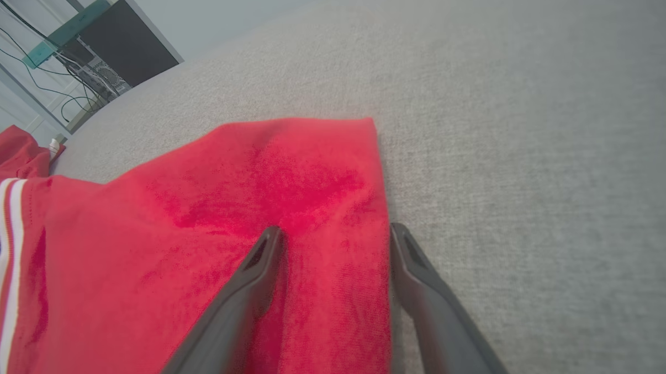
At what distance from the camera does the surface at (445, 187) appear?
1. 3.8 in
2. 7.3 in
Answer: 1
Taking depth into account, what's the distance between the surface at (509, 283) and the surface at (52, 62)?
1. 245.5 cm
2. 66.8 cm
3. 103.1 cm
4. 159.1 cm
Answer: 4
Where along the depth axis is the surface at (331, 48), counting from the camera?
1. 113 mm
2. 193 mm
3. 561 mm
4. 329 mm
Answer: 2
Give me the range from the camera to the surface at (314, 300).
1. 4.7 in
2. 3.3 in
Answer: 2
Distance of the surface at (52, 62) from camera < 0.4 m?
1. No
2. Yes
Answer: 1
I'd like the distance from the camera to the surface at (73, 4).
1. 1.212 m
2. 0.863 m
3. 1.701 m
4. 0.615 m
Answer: 1
